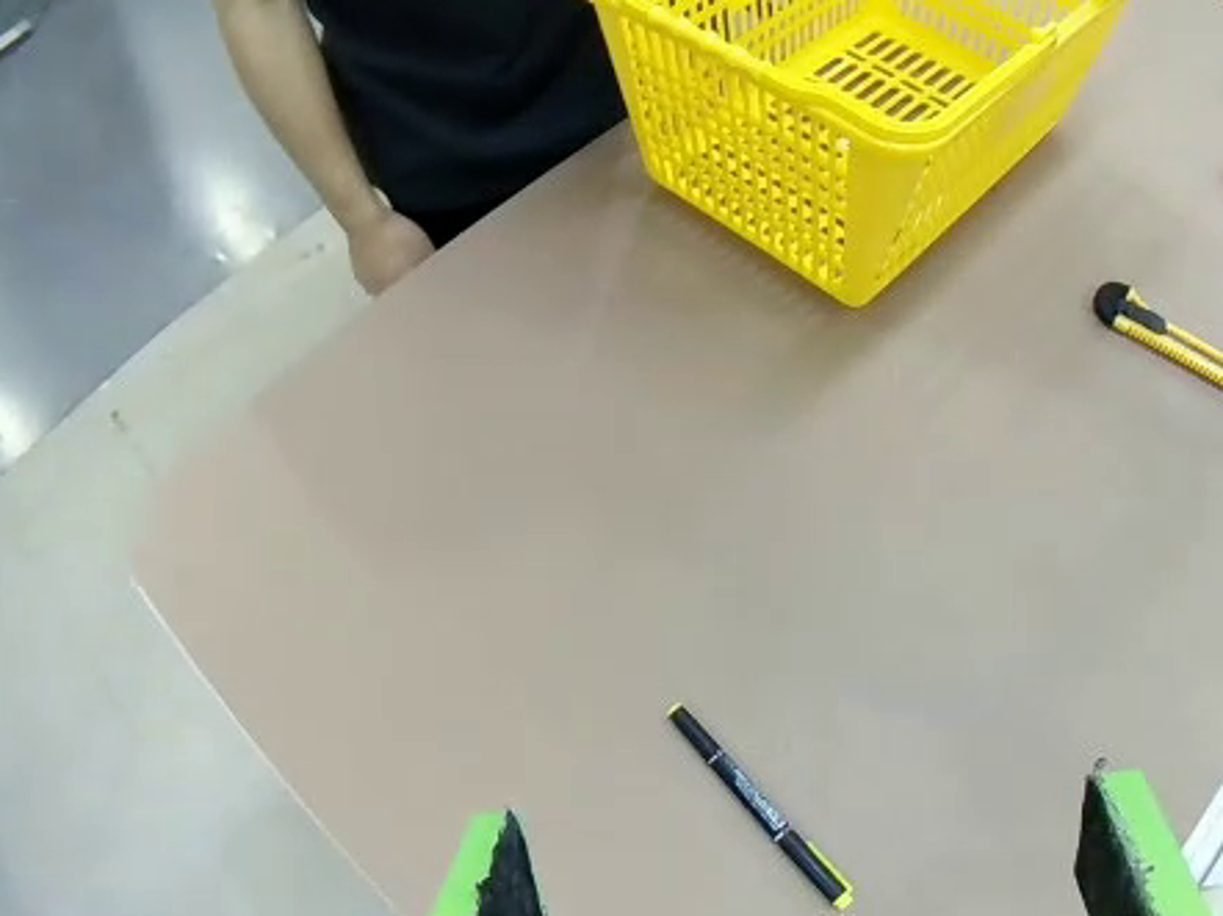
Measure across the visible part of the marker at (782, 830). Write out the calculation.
Physical size ≈ 13.4 cm
Edge pixels: (672, 710), (850, 904)
Size in pixels = √((850 − 672)² + (904 − 710)²) = 263 px
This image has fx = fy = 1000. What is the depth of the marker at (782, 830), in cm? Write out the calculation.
Depth = focal length × physical size / size in pixels = 1000 × 13.4 / 263 = 51.0 cm
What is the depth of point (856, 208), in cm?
52.5
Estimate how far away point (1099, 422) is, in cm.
60.5
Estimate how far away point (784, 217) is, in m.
0.589
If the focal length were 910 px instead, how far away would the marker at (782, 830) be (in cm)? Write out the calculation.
Depth = focal length × physical size / size in pixels = 910 × 13.4 / 263 = 46.4 cm
